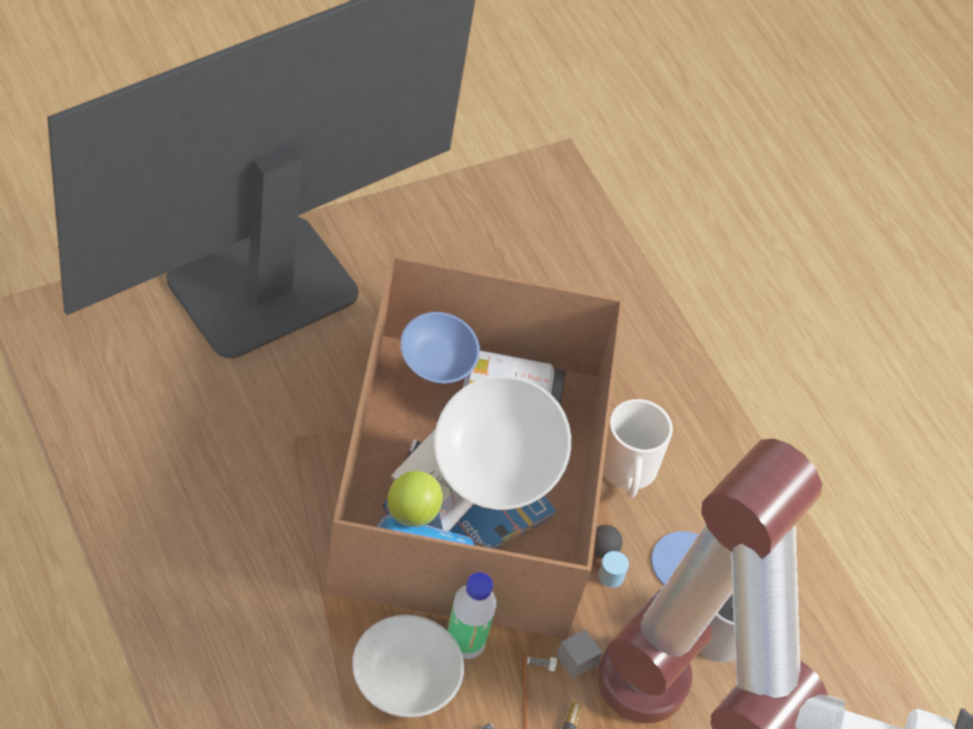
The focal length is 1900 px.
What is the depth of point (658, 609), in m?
2.116
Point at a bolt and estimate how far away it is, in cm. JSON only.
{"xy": [543, 663], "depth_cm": 228.1}
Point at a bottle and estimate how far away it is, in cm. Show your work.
Location: (472, 614)
Edges: (451, 610), (491, 620)
Span in pixels = sqrt((491 - 451)^2 + (620 - 610)^2) = 41 px
True span: about 4.7 cm
Depth = focal length * true span / span in pixels = 1900 * 4.7 / 41 = 217.8 cm
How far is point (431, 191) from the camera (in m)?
2.702
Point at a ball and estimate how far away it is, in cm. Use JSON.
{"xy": [606, 540], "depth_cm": 235.7}
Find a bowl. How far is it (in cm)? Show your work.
Location: (440, 347)
Edges: (412, 320), (467, 374)
Span in pixels = sqrt((467 - 412)^2 + (374 - 320)^2) = 77 px
True span: about 9.9 cm
Depth = focal length * true span / span in pixels = 1900 * 9.9 / 77 = 244.3 cm
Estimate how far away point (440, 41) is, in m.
2.374
